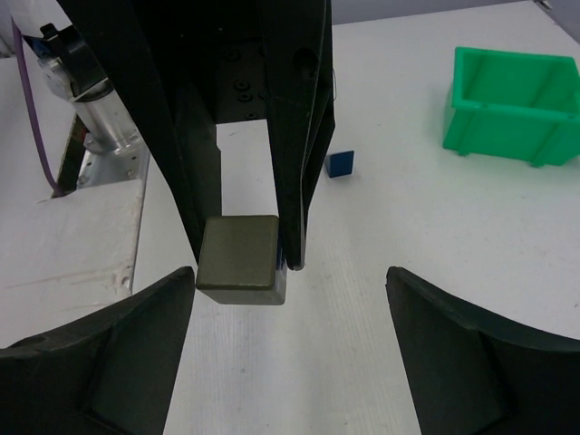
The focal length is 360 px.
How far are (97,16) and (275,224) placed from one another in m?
0.085

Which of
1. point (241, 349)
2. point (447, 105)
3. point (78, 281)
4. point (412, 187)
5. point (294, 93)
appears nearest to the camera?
point (294, 93)

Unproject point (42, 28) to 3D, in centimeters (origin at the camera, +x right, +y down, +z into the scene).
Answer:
(-24.7, -18.9, 34.2)

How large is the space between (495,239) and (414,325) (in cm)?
32.5

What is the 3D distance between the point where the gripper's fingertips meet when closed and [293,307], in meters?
0.216

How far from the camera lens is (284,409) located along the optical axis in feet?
0.996

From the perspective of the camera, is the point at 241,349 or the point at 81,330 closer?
the point at 81,330

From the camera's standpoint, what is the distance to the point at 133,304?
0.099 m

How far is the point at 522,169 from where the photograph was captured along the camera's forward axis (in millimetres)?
445

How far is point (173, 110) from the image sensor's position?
0.121 m

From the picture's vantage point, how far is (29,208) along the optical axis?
1.431 feet

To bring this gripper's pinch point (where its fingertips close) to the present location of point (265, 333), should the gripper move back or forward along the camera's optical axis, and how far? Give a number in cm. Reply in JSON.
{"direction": "forward", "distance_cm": 19.1}

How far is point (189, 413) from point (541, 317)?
336mm

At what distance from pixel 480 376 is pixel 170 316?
0.092 metres

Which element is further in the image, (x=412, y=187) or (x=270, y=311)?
(x=412, y=187)

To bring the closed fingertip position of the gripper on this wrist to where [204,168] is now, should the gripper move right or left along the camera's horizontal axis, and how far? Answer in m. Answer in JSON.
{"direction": "left", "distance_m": 0.037}

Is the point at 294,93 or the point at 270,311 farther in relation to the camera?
the point at 270,311

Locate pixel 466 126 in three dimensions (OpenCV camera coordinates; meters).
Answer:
(0.207, -0.118, 0.433)

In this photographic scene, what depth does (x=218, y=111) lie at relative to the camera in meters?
0.168

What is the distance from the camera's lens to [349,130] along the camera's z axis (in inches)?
19.74

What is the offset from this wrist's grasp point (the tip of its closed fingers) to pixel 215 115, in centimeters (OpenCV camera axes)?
(-3.7, -6.9, 1.8)

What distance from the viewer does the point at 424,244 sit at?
389 mm

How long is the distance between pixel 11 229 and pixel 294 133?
454mm

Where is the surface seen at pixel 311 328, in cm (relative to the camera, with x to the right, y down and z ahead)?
(1.3, 10.1, 34.2)

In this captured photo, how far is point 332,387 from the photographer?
1.023 ft

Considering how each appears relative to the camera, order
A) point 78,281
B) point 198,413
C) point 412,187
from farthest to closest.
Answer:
1. point 412,187
2. point 78,281
3. point 198,413

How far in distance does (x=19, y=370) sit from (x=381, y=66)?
24.85 inches
